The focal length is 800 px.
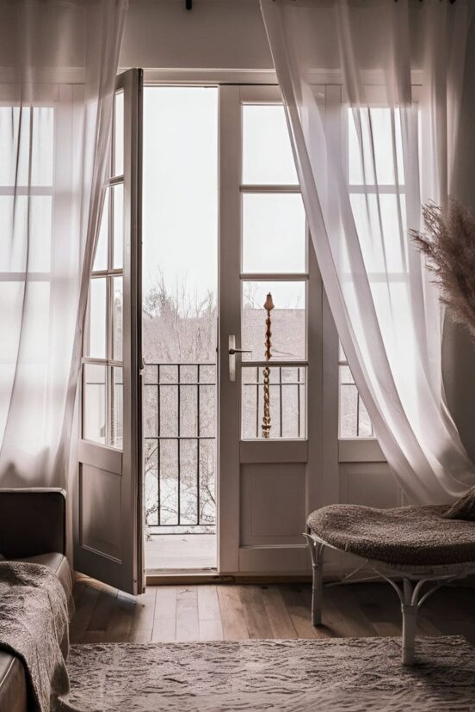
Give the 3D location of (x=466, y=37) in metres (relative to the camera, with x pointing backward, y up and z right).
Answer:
(-3.66, 1.48, 1.06)

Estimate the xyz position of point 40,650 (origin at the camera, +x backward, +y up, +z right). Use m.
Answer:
(-2.17, -0.79, -0.53)

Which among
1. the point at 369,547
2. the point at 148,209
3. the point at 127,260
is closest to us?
the point at 369,547

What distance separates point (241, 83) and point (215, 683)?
103 inches

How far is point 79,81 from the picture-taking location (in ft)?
11.6

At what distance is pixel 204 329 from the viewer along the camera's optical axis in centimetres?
570

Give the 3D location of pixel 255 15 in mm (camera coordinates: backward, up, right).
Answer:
(-3670, 1588, 82)

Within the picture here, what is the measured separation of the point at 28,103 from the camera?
3.46 metres

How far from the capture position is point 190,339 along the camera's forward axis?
5.69m

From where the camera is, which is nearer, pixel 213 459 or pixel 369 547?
pixel 369 547

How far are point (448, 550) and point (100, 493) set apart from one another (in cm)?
161

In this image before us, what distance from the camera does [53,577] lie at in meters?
2.56

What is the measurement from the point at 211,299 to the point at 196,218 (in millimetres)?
594

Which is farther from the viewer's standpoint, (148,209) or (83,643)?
(148,209)

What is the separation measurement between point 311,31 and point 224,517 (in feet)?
7.51

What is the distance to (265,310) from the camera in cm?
381

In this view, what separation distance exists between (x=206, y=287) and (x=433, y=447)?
248cm

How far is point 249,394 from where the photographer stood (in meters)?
3.82

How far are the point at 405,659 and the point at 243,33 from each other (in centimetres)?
276

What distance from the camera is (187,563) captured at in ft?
14.2

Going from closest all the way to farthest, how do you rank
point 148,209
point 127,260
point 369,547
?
point 369,547 → point 127,260 → point 148,209

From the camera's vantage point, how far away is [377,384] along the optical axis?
3580mm

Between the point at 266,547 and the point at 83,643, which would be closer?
the point at 83,643
